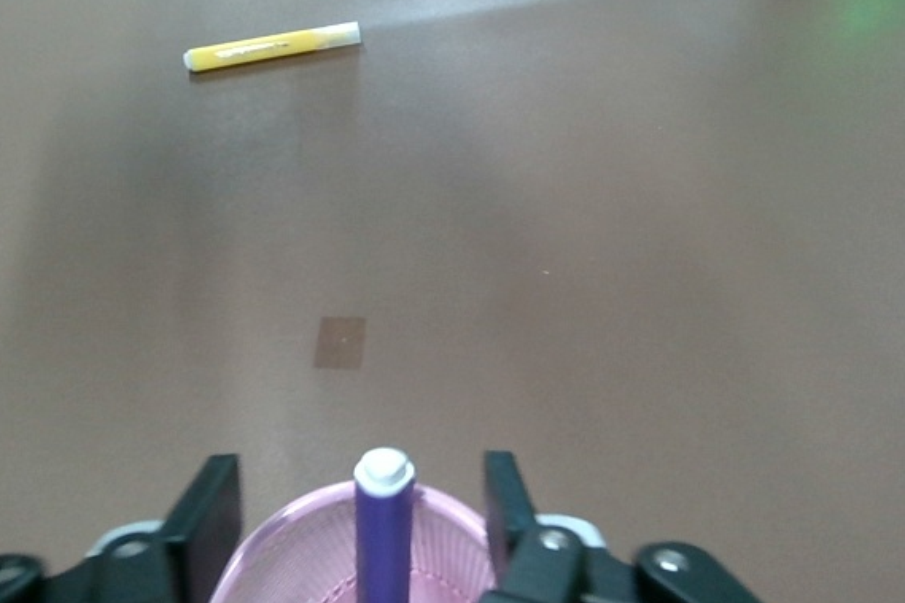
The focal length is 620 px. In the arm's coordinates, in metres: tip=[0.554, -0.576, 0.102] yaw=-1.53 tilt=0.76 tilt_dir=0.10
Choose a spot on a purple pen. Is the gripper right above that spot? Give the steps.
Purple pen: at (384, 535)
Going straight down, the gripper lands at: (362, 480)
Gap right in the picture ≈ 0.006 m
Gap up in the picture ≈ -0.015 m
Picture right, in the arm's axes = (cos(yaw), sin(yaw)) = (cos(-1.53), sin(-1.53)) = (0.041, -0.999)
Picture up, in the arm's axes = (-sin(yaw), cos(yaw)) = (0.999, 0.041)
Move = gap right × picture right + gap up × picture up = 0.006 × (0.041, -0.999) + (-0.015) × (0.999, 0.041) = (-0.015, -0.007) m
Goal = tip + move = (0.554, -0.576) + (-0.015, -0.007) = (0.539, -0.583) m
Length of the move = √((-0.015)² + (-0.007)²) = 0.017 m
Lined up (within 0.02 m)? 0.017 < 0.02, so yes
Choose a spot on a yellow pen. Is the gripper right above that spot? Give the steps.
Yellow pen: at (272, 48)
Going straight down, the gripper lands at: (362, 480)
Gap right in the picture ≈ -0.090 m
Gap up in the picture ≈ 0.357 m
Picture right, in the arm's axes = (cos(yaw), sin(yaw)) = (cos(-1.53), sin(-1.53)) = (0.041, -0.999)
Picture up, in the arm's axes = (-sin(yaw), cos(yaw)) = (0.999, 0.041)
Move = gap right × picture right + gap up × picture up = -0.090 × (0.041, -0.999) + 0.357 × (0.999, 0.041) = (0.353, 0.105) m
Goal = tip + move = (0.554, -0.576) + (0.353, 0.105) = (0.907, -0.471) m
Length of the move = √(0.353² + 0.105²) = 0.368 m
Lined up (within 0.02 m)? 0.368 ≥ 0.02, so no
